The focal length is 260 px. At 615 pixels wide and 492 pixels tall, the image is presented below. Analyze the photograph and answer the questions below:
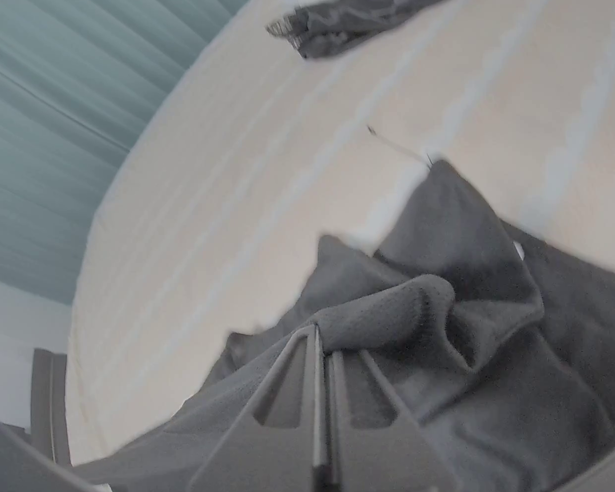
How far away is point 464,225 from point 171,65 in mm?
1592

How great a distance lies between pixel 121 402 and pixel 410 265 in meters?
0.480

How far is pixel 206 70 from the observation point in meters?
0.632

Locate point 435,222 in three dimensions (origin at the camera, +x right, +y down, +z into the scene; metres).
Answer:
(0.066, -0.011, 0.125)

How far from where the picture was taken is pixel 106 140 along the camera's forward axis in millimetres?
1208

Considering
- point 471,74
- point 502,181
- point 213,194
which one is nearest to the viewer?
point 502,181

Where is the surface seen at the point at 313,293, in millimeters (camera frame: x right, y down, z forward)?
(4, 29, 158)

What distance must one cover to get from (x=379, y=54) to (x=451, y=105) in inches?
4.32

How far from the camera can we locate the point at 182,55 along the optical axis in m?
1.073

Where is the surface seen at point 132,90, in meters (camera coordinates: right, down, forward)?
(-0.991, -0.811, 1.090)

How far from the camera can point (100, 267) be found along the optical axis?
2.227ft

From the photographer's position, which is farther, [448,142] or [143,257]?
[143,257]

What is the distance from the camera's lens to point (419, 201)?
0.133m

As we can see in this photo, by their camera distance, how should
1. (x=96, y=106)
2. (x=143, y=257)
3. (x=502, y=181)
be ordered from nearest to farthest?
(x=502, y=181)
(x=143, y=257)
(x=96, y=106)

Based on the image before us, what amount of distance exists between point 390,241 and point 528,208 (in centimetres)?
7.8

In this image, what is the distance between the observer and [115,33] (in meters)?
0.852

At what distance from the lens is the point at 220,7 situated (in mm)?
968

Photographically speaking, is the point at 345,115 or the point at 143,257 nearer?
the point at 345,115

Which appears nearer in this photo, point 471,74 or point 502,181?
point 502,181

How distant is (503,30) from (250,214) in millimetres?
283

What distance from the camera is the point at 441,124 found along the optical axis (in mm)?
149

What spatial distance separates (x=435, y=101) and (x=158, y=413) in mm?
423

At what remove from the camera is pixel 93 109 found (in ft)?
3.484
